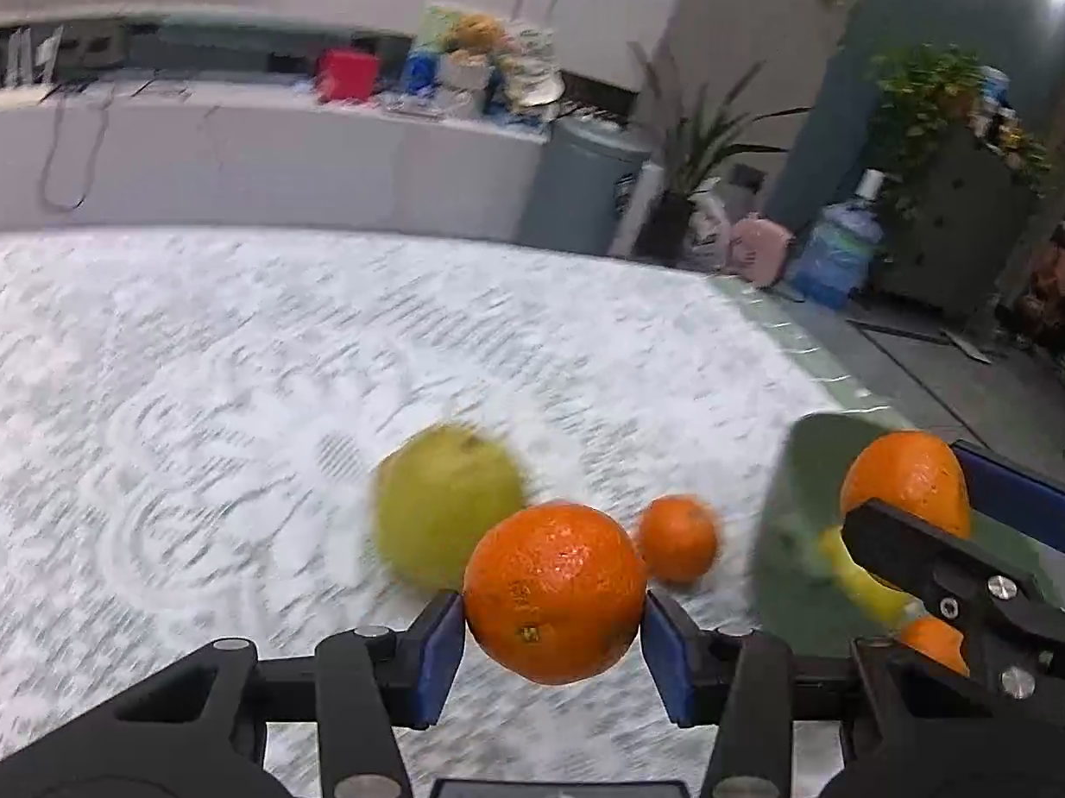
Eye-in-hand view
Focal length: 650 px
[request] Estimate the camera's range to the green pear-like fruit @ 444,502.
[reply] Estimated at 228 millimeters.
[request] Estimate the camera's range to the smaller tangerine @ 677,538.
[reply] Estimated at 296 millimeters.
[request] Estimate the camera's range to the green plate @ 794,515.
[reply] Estimated at 245 millimeters.
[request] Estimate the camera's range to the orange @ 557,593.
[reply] Estimated at 141 millimeters.
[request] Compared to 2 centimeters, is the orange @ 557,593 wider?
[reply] yes
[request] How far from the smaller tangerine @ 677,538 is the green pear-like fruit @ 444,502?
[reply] They're about 120 millimeters apart.
